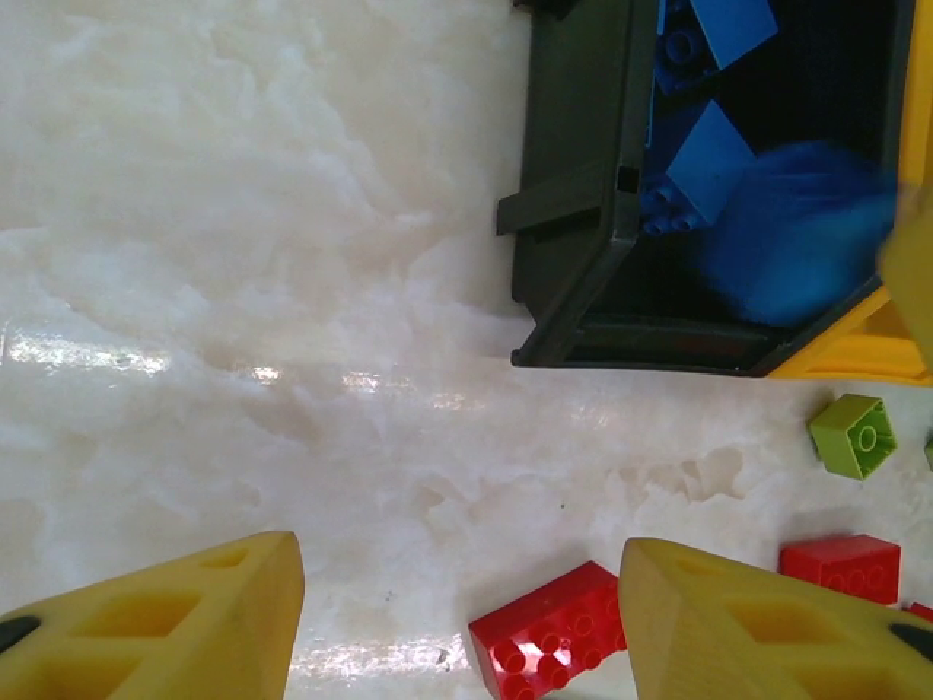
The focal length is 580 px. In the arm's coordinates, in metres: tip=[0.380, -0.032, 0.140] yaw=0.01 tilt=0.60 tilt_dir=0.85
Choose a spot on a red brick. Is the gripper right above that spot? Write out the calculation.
Red brick: at (554, 635)
Spot straight below the gripper: (319, 441)
Error right in the picture ≈ 0.088 m
Error up in the picture ≈ -0.080 m
Picture right, in the arm's axes = (cos(yaw), sin(yaw)) = (cos(0.01), sin(0.01)) = (1.000, 0.010)
Picture up, in the arm's axes = (-sin(yaw), cos(yaw)) = (-0.010, 1.000)
Move = error right × picture right + error up × picture up = 0.088 × (1.000, 0.010) + (-0.080) × (-0.010, 1.000) = (0.089, -0.079) m
Target = tip + move = (0.380, -0.032) + (0.089, -0.079) = (0.469, -0.111) m
Distance to move = √(0.089² + (-0.079)²) = 0.119 m
Lined up (within 0.02 m)? 0.119 ≥ 0.02, so no
